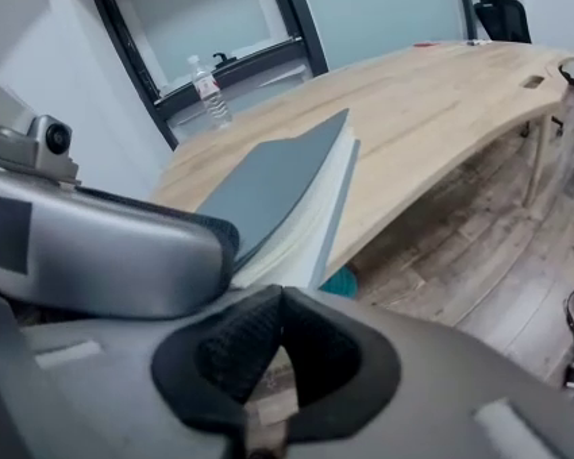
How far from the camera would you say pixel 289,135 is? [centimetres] 30.1 centimetres
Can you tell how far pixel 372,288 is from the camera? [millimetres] 844 millimetres
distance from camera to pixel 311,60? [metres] 0.855 metres
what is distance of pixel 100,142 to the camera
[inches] 24.0 inches
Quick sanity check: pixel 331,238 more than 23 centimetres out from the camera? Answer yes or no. No
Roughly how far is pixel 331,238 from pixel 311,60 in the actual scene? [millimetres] 1156 millimetres
